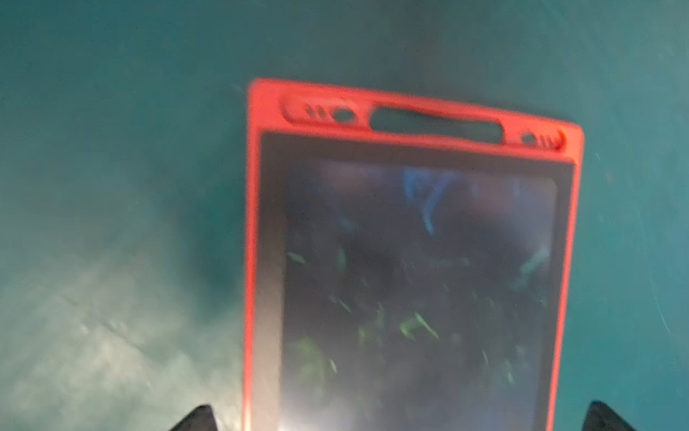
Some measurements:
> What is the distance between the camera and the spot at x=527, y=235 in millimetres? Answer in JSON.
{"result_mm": 157}
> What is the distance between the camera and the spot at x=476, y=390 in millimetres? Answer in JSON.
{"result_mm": 163}
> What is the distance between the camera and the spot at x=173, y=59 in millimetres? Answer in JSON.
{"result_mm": 121}
